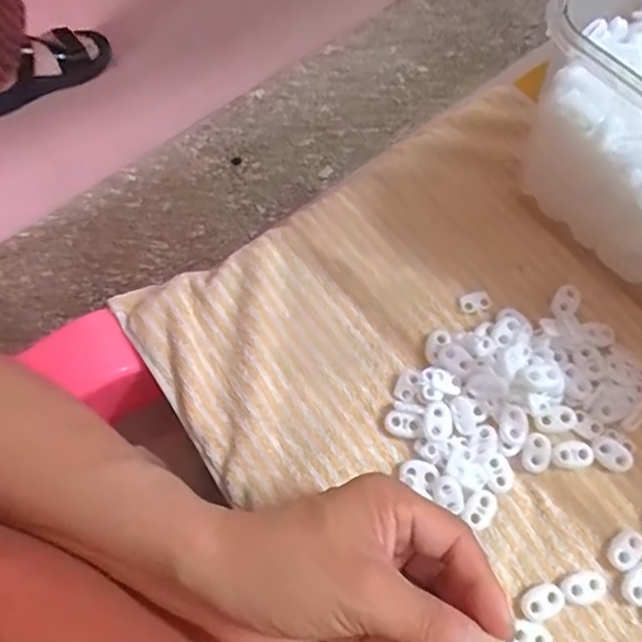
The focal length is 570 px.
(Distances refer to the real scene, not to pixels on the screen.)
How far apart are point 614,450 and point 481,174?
18.0 centimetres

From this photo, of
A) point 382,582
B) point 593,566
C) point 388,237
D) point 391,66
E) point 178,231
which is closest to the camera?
point 382,582

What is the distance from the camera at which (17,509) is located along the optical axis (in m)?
0.266

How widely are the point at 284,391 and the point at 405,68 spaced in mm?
881

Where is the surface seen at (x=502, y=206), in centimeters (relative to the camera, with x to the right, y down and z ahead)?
(11.3, -7.1, 35.5)

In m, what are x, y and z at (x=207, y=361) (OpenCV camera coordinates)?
(-0.068, 0.024, 0.341)

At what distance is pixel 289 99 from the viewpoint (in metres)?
1.008

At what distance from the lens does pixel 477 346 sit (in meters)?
0.325

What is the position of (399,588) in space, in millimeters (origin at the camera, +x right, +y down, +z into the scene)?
(31, 107, 228)

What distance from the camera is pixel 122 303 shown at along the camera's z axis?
360 millimetres

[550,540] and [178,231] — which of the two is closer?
[550,540]

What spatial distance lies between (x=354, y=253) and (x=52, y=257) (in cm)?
69.9

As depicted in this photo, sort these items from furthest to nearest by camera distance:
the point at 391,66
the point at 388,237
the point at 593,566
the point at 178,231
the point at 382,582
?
the point at 391,66 > the point at 178,231 > the point at 388,237 > the point at 593,566 > the point at 382,582

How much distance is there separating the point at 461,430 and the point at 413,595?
0.112 meters

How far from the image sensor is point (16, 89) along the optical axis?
975mm

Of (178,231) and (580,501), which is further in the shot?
(178,231)

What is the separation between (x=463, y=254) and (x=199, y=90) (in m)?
1.132

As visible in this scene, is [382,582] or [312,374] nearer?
[382,582]

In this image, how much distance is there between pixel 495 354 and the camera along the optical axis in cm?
32.6

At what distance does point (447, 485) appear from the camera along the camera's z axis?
30.8 centimetres

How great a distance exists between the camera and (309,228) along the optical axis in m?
0.365

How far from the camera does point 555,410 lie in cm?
32.4

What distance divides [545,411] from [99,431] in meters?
0.239
